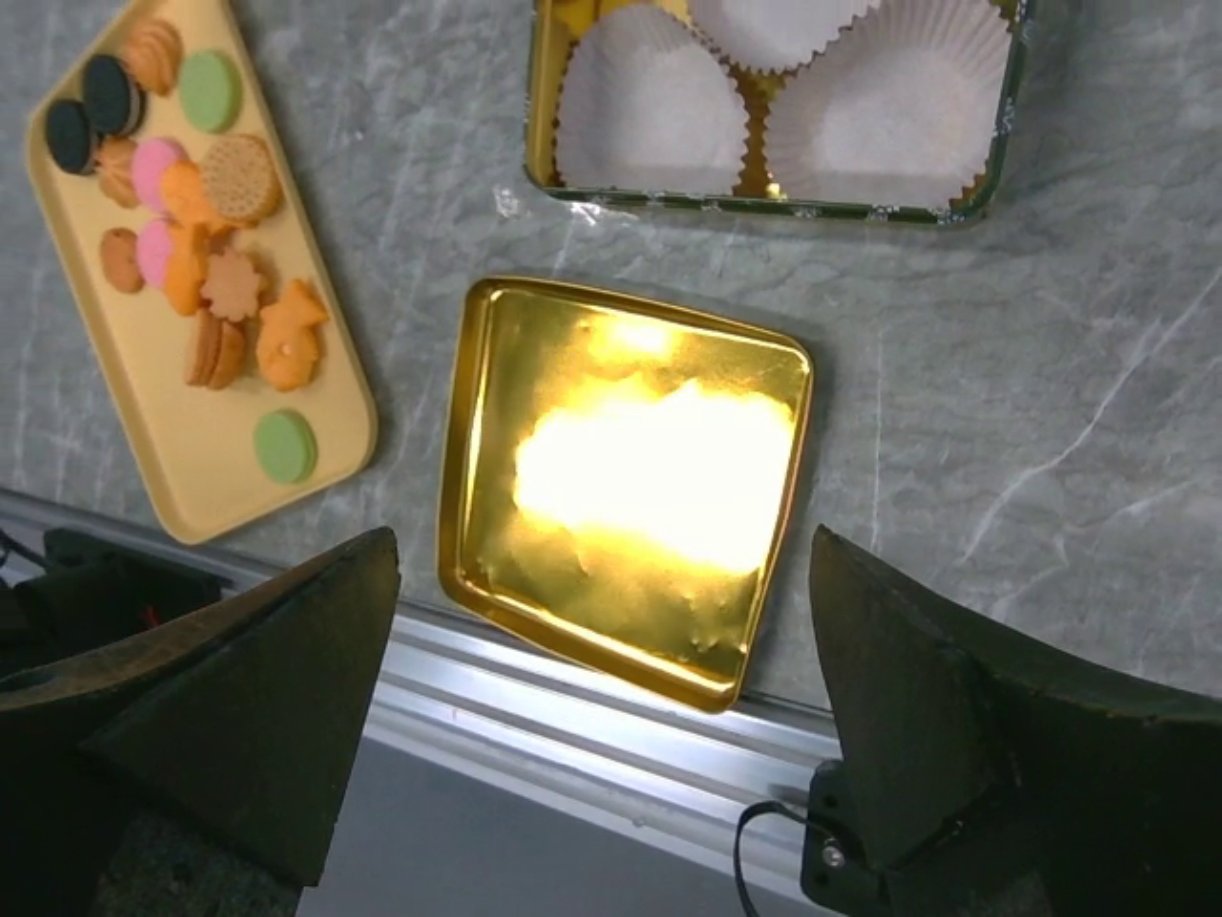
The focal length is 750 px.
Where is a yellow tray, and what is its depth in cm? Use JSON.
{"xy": [625, 438], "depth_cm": 35.3}
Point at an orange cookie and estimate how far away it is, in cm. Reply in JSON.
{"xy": [239, 170], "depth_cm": 41.4}
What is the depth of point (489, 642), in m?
0.41
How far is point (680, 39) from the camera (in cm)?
29.9
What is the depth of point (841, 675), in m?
0.12
